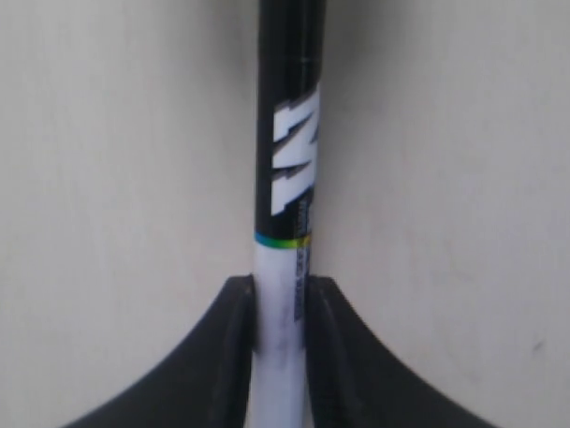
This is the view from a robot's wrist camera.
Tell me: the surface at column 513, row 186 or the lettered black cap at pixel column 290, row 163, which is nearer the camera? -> The lettered black cap at pixel column 290, row 163.
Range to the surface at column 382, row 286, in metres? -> Approximately 0.135 m.
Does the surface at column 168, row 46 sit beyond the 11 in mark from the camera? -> No.
